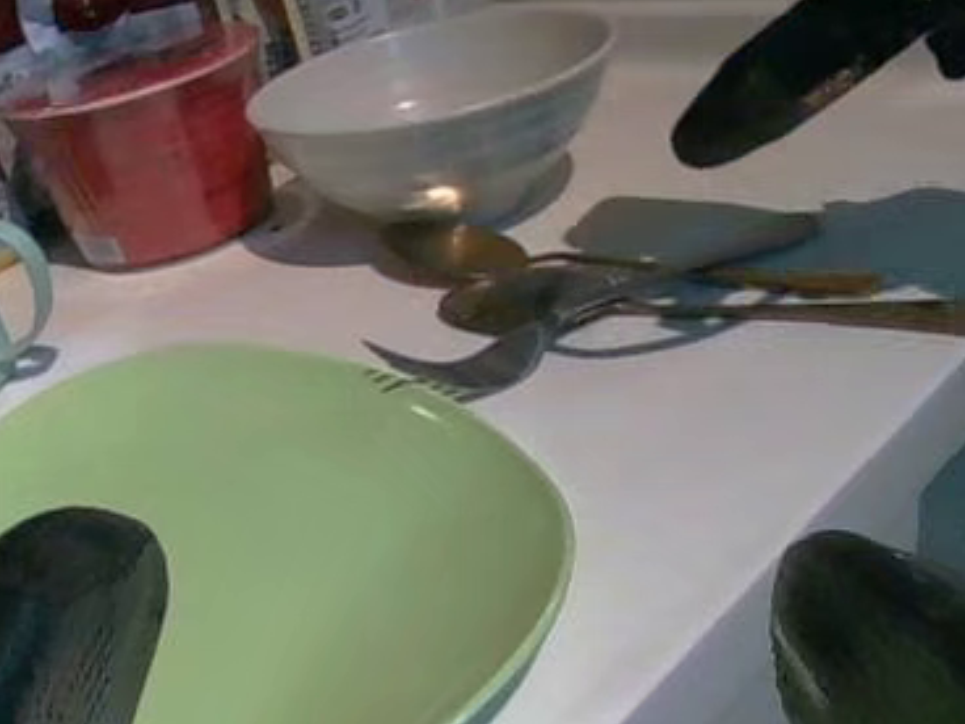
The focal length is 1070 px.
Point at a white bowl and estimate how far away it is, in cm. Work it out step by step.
Position in the image: (452, 129)
Edges: (287, 164), (595, 87)
Size in pixels = sqrt((595 - 287)^2 + (164 - 87)^2) = 317 px
Real size ≈ 12.4 cm
Distance from the camera = focal length * real size / size in pixels = 1070 * 12.4 / 317 = 41.9 cm
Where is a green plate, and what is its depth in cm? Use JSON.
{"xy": [371, 549], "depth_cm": 28.9}
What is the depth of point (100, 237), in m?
0.496
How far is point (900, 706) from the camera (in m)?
0.079
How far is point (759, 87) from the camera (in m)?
0.295
